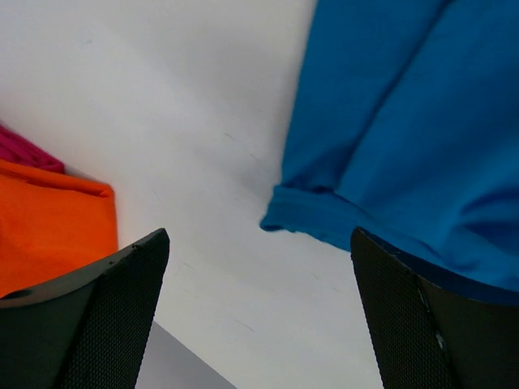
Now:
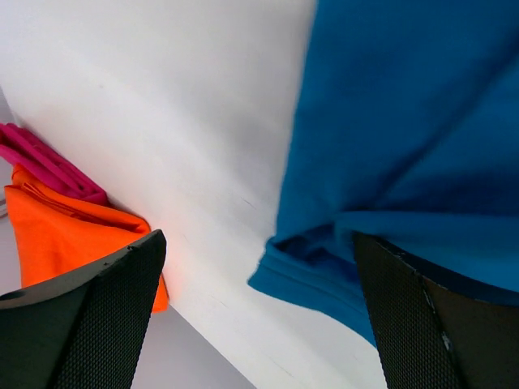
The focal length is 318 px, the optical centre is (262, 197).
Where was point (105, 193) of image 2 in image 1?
[62, 164]
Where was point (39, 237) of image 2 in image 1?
out of view
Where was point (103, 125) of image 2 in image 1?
[81, 83]
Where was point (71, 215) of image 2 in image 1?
[25, 181]
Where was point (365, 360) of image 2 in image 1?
[324, 275]
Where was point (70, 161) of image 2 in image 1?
[23, 135]
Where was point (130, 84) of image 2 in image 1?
[125, 35]
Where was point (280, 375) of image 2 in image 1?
[241, 337]
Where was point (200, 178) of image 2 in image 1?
[183, 120]
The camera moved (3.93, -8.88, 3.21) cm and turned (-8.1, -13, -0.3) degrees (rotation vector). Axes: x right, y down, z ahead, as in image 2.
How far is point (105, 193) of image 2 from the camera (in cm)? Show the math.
In image 1: (62, 164)
Lens distortion: small
Corrected for the turn = (62, 164) rotated by (8.1, 13, 0.3) degrees = (148, 123)
Shift in y = 123 − 193 = -70 px
Pixels from centre = 123 − 197 = -74 px
Depth = (focal length × move down − pixels from centre × move ahead) ÷ shift = (318 × (-8.88) − (-74) × 3.21) ÷ (-70) = (-2823.84 − (-237.54)) ÷ (-70) = -2586.3 ÷ (-70) = 36.9 cm
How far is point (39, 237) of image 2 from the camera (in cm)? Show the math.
In image 1: out of view, so can't triangulate
Estimated depth ≈ 39.1 cm
